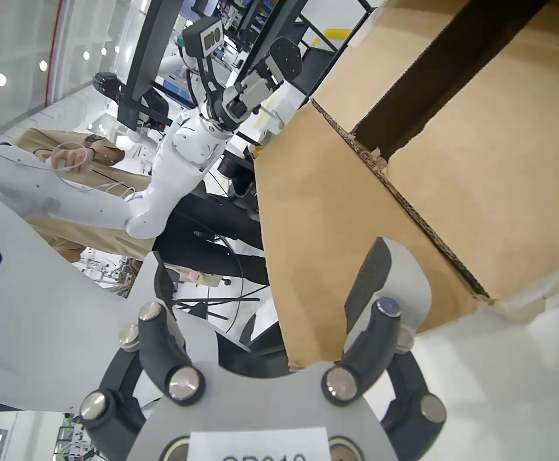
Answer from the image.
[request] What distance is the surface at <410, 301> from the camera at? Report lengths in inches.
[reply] Roughly 2.8 inches.
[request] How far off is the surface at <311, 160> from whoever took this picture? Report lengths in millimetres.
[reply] Roughly 236 millimetres.
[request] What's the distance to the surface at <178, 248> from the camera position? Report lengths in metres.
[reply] Roughly 0.903 metres.
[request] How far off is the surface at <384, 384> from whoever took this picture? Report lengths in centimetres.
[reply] Roughly 25.7 centimetres.
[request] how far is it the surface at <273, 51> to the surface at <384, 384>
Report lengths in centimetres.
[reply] Roughly 49.2 centimetres.
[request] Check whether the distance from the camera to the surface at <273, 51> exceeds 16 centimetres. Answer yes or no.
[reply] Yes.
